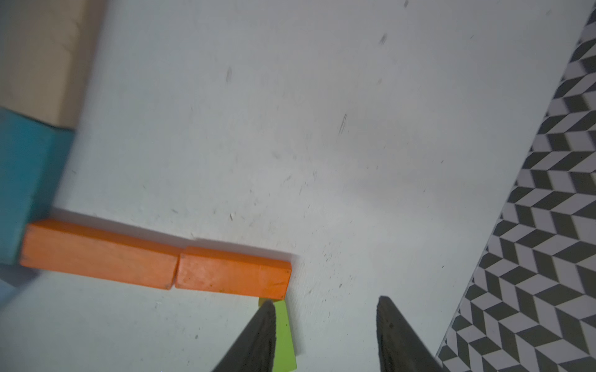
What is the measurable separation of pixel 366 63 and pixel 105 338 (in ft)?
0.999

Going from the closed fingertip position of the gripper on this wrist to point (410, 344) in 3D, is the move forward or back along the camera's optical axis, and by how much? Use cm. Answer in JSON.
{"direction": "back", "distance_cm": 2.9}

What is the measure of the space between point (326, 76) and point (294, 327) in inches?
8.76

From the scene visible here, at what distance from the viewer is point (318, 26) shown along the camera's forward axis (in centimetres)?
16.8

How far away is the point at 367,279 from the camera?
0.729 feet

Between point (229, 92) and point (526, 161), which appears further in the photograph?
point (526, 161)

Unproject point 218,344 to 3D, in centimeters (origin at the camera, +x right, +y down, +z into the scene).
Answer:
(-8.0, 13.3, 19.2)

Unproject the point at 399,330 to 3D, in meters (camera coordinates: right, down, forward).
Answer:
(0.032, 0.045, 0.071)

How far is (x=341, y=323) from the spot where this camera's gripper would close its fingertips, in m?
0.156

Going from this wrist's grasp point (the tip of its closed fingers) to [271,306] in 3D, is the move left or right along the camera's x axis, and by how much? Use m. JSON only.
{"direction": "left", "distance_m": 0.019}

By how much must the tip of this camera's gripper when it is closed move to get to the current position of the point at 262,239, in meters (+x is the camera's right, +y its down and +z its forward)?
(-0.043, -0.010, 0.092)

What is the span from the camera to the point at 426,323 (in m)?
0.259

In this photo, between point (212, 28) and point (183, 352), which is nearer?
point (212, 28)

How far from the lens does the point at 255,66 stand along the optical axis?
16.1 centimetres

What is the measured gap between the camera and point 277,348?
20.0 cm

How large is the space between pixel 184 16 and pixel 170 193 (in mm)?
118

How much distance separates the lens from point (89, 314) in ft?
0.531

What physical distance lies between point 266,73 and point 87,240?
0.170 meters

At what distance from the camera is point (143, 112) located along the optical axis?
0.147 meters

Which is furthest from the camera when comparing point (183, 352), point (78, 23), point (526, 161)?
point (526, 161)

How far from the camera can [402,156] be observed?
209 mm

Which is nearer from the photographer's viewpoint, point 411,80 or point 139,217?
point 139,217

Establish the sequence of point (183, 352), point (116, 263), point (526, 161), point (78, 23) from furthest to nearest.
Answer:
point (526, 161), point (183, 352), point (116, 263), point (78, 23)

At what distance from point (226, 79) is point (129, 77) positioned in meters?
0.063

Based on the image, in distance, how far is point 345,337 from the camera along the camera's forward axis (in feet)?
0.745

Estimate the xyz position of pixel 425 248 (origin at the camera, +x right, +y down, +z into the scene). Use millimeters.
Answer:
(137, 62, 238)

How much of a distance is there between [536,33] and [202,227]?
15.45 inches
